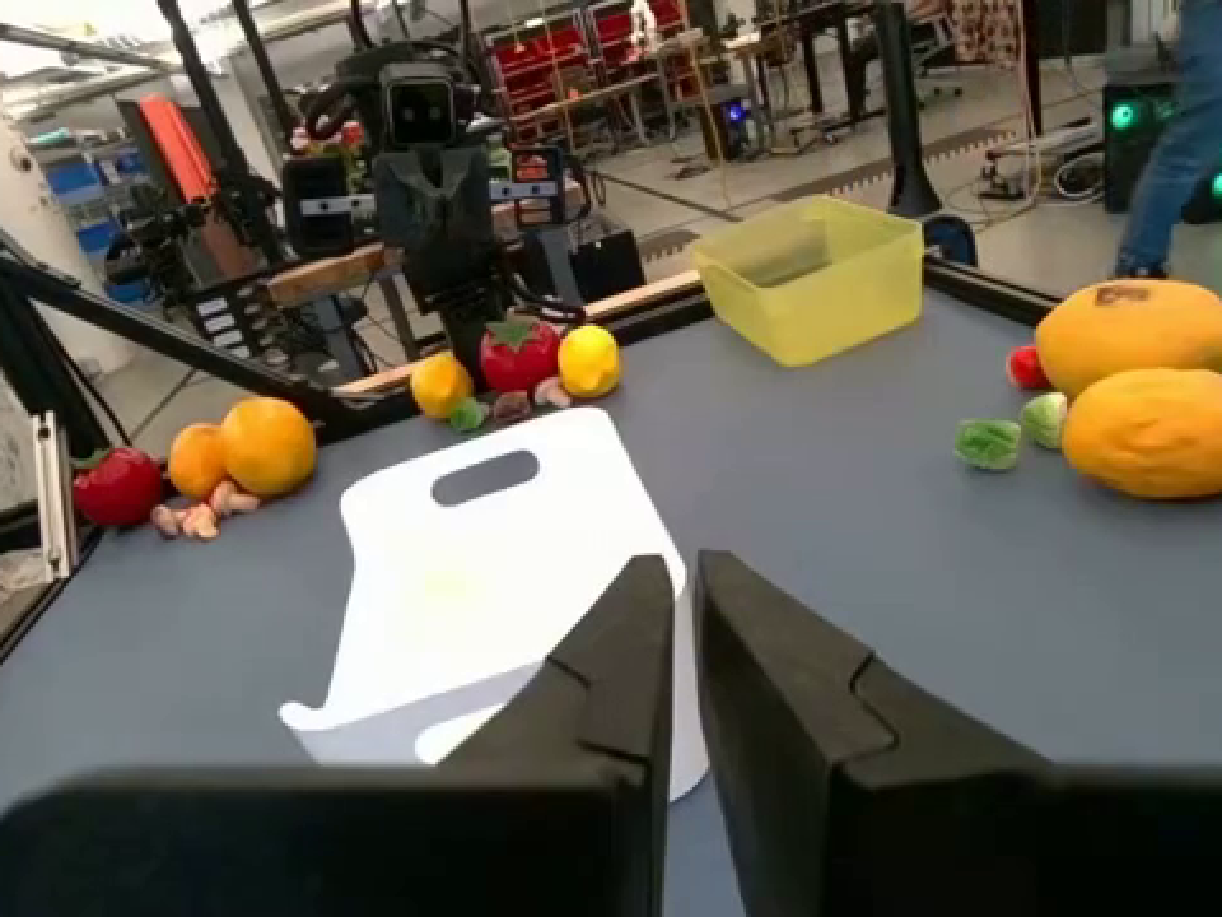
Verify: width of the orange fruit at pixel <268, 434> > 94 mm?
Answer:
No.
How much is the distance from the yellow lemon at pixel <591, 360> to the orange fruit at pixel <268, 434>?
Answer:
The distance is about 250 mm.
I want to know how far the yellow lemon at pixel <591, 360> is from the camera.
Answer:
It's 609 mm away.
